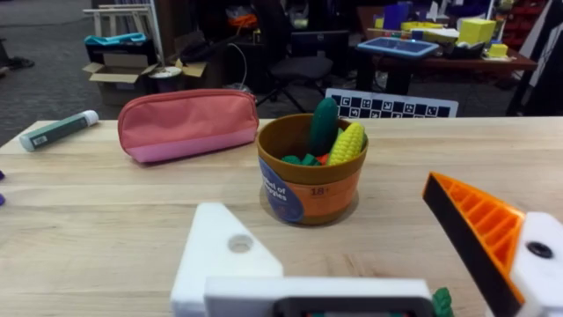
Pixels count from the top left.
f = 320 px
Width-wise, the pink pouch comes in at 109 millimetres.
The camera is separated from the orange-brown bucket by 356 millimetres.
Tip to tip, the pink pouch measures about 234 millimetres.
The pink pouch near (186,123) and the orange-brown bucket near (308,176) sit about 278 millimetres from each other.
